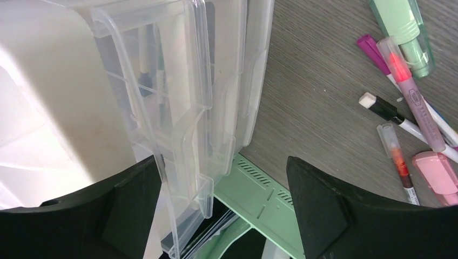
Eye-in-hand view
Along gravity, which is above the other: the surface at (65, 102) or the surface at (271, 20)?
the surface at (65, 102)
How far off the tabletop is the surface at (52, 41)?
roughly 212 millimetres
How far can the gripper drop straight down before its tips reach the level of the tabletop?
roughly 165 millimetres
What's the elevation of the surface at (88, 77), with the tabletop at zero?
roughly 205 millimetres
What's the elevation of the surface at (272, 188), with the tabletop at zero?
roughly 15 millimetres
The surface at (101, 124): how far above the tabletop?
roughly 208 millimetres
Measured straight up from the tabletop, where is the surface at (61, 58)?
roughly 212 millimetres
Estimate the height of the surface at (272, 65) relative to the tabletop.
roughly 0 millimetres
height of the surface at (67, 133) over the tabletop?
roughly 223 millimetres
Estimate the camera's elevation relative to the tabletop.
roughly 253 millimetres
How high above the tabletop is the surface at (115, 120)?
roughly 201 millimetres
